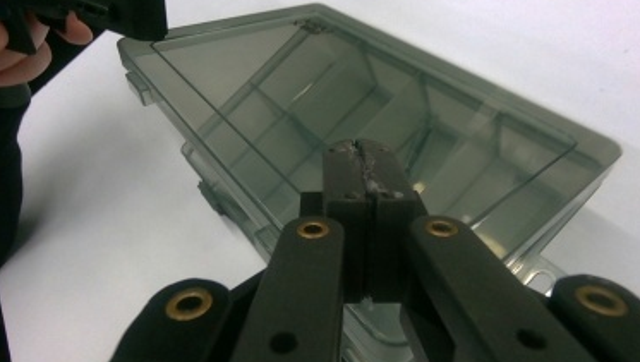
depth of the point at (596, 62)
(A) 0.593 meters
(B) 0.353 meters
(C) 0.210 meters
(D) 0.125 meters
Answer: (C)
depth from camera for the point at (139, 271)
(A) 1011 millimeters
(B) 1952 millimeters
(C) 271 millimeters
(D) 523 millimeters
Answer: (C)
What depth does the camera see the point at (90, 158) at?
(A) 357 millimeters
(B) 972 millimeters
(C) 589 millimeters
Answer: (A)
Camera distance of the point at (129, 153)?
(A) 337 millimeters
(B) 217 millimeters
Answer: (A)
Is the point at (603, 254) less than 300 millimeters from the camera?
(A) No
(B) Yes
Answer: (B)
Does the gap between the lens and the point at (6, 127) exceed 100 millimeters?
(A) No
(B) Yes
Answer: (B)
